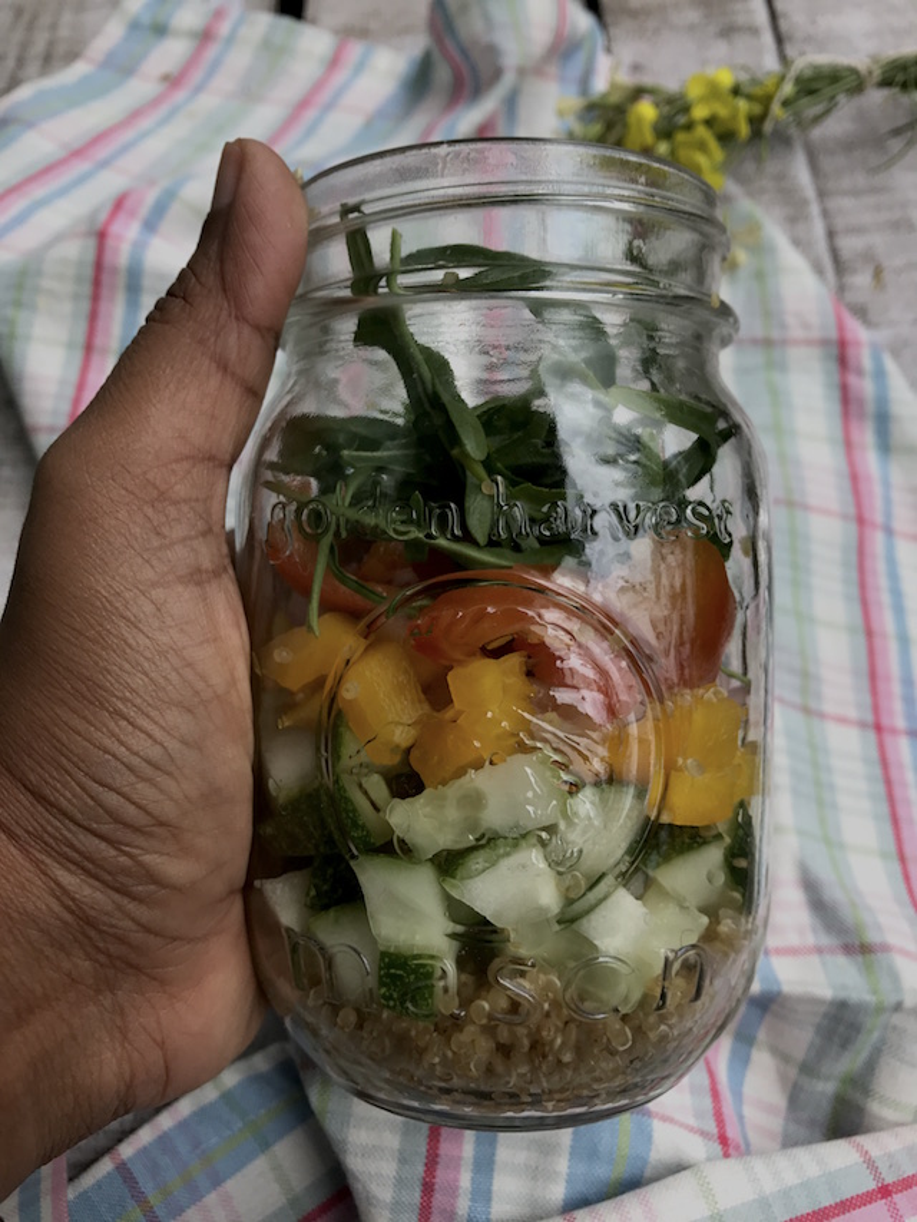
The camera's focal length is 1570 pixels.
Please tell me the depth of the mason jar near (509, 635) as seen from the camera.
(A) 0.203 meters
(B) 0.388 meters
(A)
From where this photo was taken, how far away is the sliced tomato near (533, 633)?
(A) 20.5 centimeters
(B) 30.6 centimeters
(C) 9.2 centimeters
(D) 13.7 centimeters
(A)
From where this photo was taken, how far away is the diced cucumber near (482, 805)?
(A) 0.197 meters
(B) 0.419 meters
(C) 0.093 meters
(A)
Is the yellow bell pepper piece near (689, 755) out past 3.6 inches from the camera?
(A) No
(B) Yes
(B)
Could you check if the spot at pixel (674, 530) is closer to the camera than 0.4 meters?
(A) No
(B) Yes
(B)
